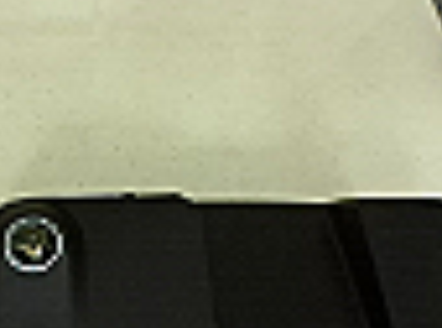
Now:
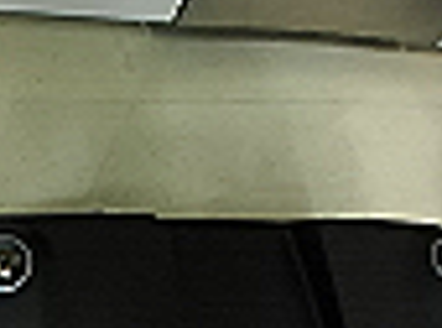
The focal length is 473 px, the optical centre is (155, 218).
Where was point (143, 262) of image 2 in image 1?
[173, 243]
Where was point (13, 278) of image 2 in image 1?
[43, 257]
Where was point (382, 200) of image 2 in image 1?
[429, 182]
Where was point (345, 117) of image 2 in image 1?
[389, 95]
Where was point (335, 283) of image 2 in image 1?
[376, 266]
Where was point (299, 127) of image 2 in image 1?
[339, 107]
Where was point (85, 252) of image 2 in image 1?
[115, 233]
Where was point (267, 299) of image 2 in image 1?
[304, 282]
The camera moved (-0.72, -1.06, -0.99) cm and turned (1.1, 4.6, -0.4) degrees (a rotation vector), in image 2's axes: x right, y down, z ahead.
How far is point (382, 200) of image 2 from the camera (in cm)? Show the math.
Same point in image 1: (429, 182)
Lens distortion: small
With the camera's turn undone = (429, 182) rotated by (-1.1, -4.6, 0.4) degrees = (380, 194)
Shift in y = 194 - 200 = -6 px, too small to triangulate
Depth: about 100.1 cm
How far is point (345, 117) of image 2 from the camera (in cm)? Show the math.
Same point in image 1: (389, 95)
Lens distortion: small
With the camera's turn undone = (389, 95) rotated by (-1.1, -4.6, 0.4) degrees = (343, 110)
Shift in y = 110 - 117 = -7 px, too small to triangulate
Depth: about 103.6 cm
